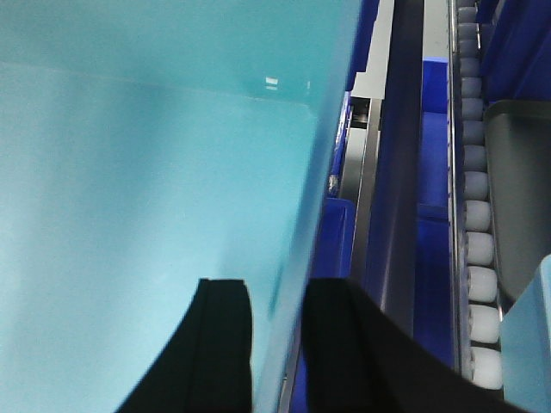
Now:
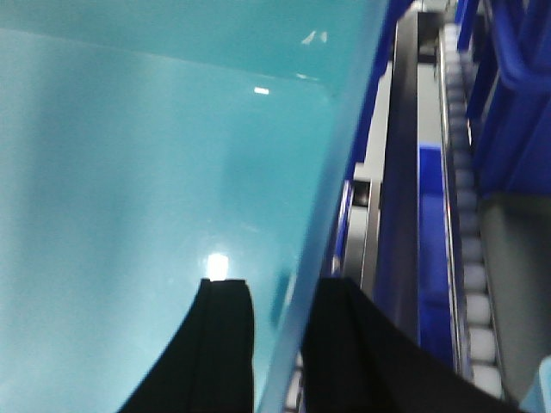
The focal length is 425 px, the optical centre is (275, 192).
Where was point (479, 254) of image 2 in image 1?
[483, 161]
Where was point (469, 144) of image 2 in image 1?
[478, 50]
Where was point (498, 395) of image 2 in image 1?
[494, 294]
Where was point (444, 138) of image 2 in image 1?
[451, 44]
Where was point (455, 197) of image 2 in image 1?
[460, 105]
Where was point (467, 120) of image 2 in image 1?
[476, 25]
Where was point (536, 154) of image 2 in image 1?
[549, 54]
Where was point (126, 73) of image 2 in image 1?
out of view
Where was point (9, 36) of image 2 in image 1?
out of view
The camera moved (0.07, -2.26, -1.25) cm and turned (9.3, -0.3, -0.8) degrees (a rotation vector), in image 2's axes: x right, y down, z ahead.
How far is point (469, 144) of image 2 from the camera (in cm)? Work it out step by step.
Same point in image 1: (478, 50)
Lens distortion: small
With the camera's turn undone = (478, 50) rotated by (-9.3, 0.3, 0.8) degrees = (474, 126)
Parallax in y = 126 − 144 = -18 px
Pixels from centre = 126 − 192 = -66 px
Depth = (focal length × move down − pixels from centre × move ahead) / parallax = (425 × (-2.26) − (-66) × (-1.25)) / (-18) = (-960.5 − 82.5) / (-18) = -1043 / (-18) = 57.9 cm
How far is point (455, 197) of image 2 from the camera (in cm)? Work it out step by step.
Same point in image 1: (460, 105)
Lens distortion: small
With the camera's turn undone = (460, 105) rotated by (-9.3, 0.3, 0.8) degrees = (460, 178)
Parallax in y = 178 − 197 = -19 px
Pixels from centre = 178 − 192 = -14 px
Depth = (focal length × move down − pixels from centre × move ahead) / parallax = (425 × (-2.26) − (-14) × (-1.25)) / (-19) = (-960.5 − 17.5) / (-19) = -978 / (-19) = 51.5 cm
